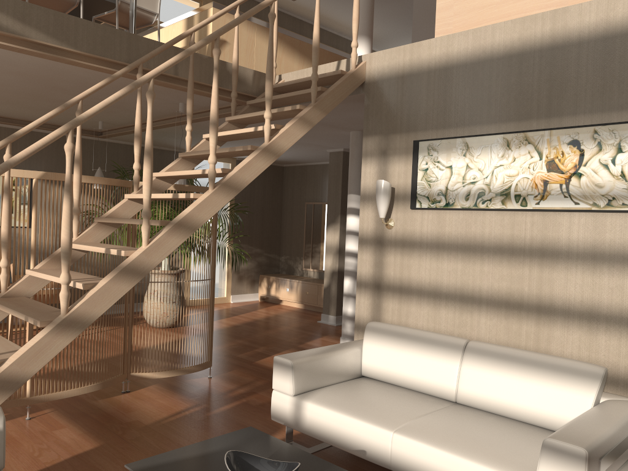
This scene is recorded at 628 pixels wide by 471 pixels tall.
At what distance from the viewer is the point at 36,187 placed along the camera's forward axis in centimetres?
356

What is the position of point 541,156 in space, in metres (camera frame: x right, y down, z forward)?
(1.36, -0.47, 3.24)

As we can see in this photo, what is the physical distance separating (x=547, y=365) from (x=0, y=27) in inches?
147

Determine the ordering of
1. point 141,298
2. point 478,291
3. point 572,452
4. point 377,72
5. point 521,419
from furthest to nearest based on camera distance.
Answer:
point 141,298 → point 377,72 → point 478,291 → point 521,419 → point 572,452

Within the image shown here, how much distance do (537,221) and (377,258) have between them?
1230mm

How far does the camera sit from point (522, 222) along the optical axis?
131 inches

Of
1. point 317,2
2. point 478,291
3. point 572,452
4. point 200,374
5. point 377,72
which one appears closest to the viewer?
point 572,452

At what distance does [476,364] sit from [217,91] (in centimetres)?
218

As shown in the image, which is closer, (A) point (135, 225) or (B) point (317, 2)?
(B) point (317, 2)

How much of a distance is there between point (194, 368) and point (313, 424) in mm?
1797

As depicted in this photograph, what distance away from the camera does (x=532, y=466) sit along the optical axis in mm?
2294

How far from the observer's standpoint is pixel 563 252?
10.4 ft

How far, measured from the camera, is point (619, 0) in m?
2.97

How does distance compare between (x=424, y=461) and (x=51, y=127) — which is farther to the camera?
(x=51, y=127)

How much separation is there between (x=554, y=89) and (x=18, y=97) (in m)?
4.78

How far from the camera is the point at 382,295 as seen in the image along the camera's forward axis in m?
4.07

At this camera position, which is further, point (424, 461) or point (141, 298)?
point (141, 298)

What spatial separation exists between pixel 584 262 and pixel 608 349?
0.49m

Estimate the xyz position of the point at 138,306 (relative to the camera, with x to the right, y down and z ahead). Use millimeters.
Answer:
(-2530, 1032, 7858)

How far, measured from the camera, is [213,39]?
3213 mm

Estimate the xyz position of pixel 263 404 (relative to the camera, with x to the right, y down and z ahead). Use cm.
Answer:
(-38, 127, 409)

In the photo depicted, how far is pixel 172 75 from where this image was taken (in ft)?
13.8

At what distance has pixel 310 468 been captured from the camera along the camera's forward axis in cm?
238
